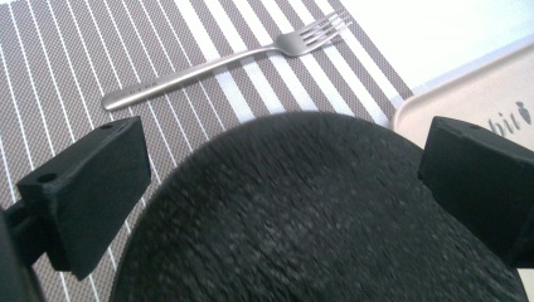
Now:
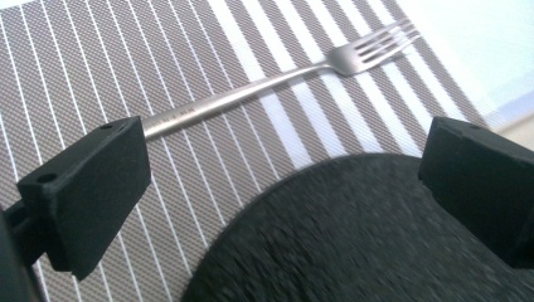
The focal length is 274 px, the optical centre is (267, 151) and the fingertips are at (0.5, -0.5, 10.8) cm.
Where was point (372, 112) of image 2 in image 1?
[313, 86]
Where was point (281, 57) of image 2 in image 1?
[235, 42]
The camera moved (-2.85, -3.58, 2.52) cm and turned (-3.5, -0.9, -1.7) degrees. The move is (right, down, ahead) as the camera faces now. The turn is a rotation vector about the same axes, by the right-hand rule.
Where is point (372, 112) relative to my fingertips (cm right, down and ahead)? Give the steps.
Same point in image 1: (313, 86)
Lens distortion: small
Without the rotation = (313, 86) rotated by (3.5, 0.9, 1.7) degrees = (320, 69)
Disparity in x = 320 - 372 = -52 px
Pixels from centre = 320 - 267 = 53 px
Depth = (focal length * move right - pixels from centre * move ahead) / disparity = (274 * (-2.85) - 53 * 2.52) / (-52) = (-780.9 - 133.56) / (-52) = -914.46 / (-52) = 17.6 cm
Right of the camera = (x - centre x) * depth / focal length = (372 - 267) * 17.6 / 274 = 6.7 cm
Down from the camera = (y - centre y) * depth / focal length = (112 - 151) * 17.6 / 274 = -2.5 cm
Offset = (right, down, depth) - fingertips = (6.7, -2.5, 17.6) - (0.5, -0.5, 10.8) = (6.2, -2.0, 6.8) cm
If I closed now, would that point be between the fingertips? no
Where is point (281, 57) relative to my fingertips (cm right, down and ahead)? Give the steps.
Same point in image 1: (235, 42)
Lens distortion: small
Without the rotation = (235, 42) rotated by (3.5, 0.9, 1.7) degrees = (242, 21)
Disparity in x = 242 - 281 = -39 px
Pixels from centre = 242 - 267 = -25 px
Depth = (focal length * move right - pixels from centre * move ahead) / disparity = (274 * (-2.85) - (-25) * 2.52) / (-39) = (-780.9 - (-63)) / (-39) = -717.9 / (-39) = 18.4 cm
Right of the camera = (x - centre x) * depth / focal length = (281 - 267) * 18.4 / 274 = 0.9 cm
Down from the camera = (y - centre y) * depth / focal length = (57 - 151) * 18.4 / 274 = -6.3 cm
Offset = (right, down, depth) - fingertips = (0.9, -6.3, 18.4) - (0.5, -0.5, 10.8) = (0.4, -5.8, 7.6) cm
If I closed now, would that point be between the fingertips? no
